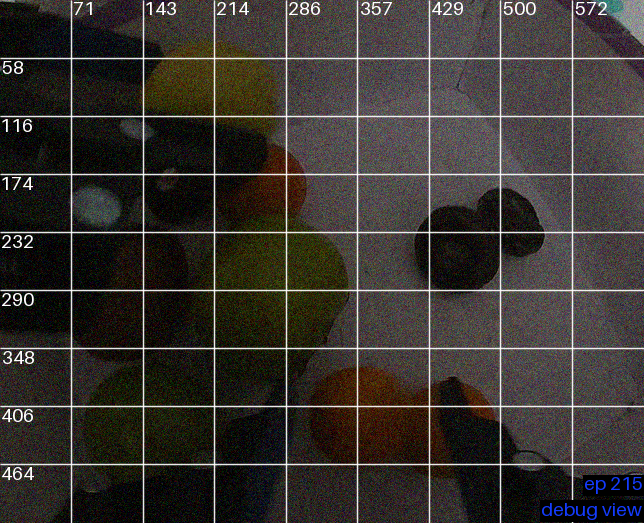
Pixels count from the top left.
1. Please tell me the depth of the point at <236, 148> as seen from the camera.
Close to 4.0 in.
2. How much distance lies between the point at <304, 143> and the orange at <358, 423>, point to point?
~6.3 in
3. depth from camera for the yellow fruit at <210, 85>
Roughly 4.8 in.
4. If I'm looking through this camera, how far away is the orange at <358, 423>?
5.2 in from the camera.
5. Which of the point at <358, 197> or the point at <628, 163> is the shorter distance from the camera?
Looks like the point at <628, 163>.
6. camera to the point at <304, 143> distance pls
It's 8.7 in away.
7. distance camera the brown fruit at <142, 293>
Approximately 5.4 in.
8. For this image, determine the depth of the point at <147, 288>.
I'd estimate 5.5 in.
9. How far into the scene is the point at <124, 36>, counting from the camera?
The depth is 4.7 in.
